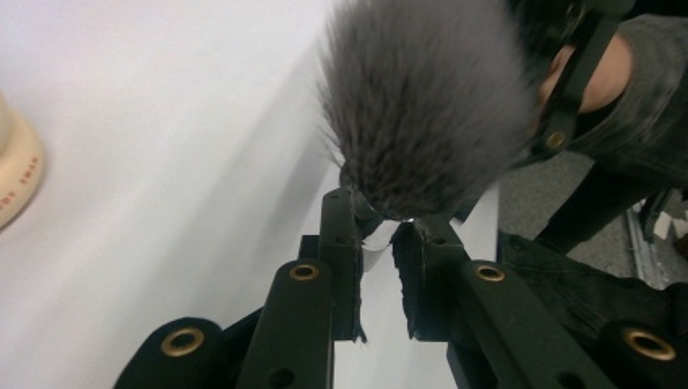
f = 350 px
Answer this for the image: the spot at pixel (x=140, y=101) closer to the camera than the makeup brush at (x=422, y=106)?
no
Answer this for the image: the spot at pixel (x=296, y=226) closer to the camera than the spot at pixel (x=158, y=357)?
no
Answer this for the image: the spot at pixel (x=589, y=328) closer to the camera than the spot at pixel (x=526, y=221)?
yes
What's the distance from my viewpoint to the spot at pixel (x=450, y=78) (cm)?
6.1 cm
